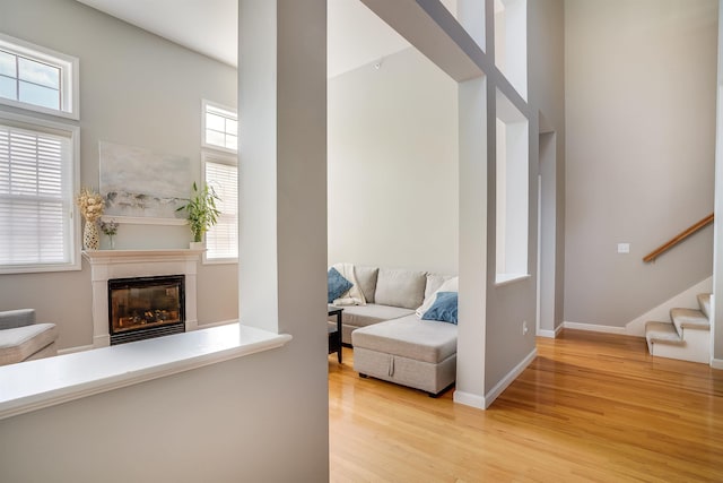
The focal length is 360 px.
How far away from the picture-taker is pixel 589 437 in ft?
7.31

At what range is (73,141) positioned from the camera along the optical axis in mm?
3820

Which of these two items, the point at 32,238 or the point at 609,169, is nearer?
the point at 32,238

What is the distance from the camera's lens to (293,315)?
131 centimetres

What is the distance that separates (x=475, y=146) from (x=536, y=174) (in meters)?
1.21

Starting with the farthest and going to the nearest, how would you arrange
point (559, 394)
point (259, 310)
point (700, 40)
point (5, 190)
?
point (700, 40)
point (5, 190)
point (559, 394)
point (259, 310)

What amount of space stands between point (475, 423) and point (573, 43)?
16.4 feet

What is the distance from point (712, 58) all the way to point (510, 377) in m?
4.27

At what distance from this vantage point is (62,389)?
2.55 ft

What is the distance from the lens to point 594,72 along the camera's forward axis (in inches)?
185

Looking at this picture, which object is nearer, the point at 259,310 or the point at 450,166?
the point at 259,310

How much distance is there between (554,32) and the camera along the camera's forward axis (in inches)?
171

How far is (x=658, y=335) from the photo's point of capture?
12.4 feet

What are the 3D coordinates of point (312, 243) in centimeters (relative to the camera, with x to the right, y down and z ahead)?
(-19, 1, 138)

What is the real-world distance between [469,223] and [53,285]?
415cm

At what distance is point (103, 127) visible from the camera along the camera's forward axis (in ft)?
13.3

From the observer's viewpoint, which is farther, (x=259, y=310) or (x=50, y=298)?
(x=50, y=298)

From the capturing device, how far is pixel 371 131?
5.31 m

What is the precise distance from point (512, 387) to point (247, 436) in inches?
99.8

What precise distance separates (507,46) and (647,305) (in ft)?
11.6

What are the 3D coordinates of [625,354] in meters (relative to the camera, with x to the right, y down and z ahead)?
(2.79, 1.20, 3.82)

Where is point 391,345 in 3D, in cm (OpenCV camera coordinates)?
(25, 88, 305)

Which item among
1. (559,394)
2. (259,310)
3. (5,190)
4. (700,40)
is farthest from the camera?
(700,40)
